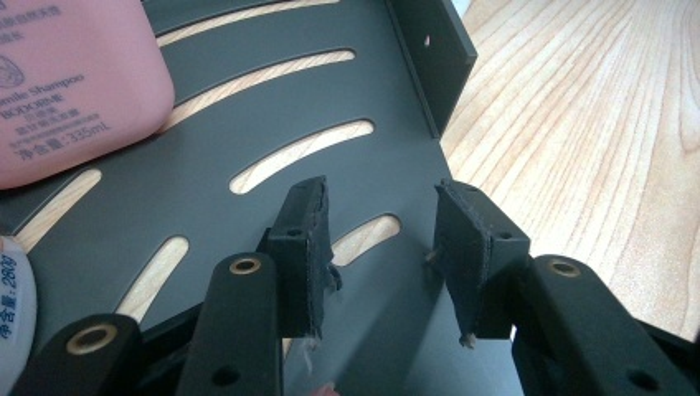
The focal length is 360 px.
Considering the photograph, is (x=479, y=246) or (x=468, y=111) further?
(x=468, y=111)

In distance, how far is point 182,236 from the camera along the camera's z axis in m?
0.108

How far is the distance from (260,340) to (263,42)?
0.138 meters

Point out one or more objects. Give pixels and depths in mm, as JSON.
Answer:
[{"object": "black slotted tray", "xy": [248, 108], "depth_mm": 135}, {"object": "pink bottle", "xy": [75, 83], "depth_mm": 90}]

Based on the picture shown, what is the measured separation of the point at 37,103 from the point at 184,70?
0.201 feet

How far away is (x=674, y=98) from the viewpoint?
0.158 meters

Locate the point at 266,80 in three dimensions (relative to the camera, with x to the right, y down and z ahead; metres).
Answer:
(-0.033, -0.047, 0.143)

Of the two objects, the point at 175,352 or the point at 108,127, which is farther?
the point at 108,127

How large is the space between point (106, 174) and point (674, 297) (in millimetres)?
186

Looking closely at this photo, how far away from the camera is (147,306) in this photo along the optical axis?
3.61 inches

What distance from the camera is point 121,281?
0.330 ft

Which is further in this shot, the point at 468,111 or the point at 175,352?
the point at 468,111

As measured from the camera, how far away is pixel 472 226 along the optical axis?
0.075 m

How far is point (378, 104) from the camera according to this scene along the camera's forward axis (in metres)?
0.141

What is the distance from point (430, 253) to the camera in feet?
0.327

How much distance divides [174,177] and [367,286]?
7.3cm

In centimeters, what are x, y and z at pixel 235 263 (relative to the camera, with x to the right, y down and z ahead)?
(-2.2, 1.2, 6.8)

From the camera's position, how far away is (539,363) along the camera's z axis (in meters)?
0.061
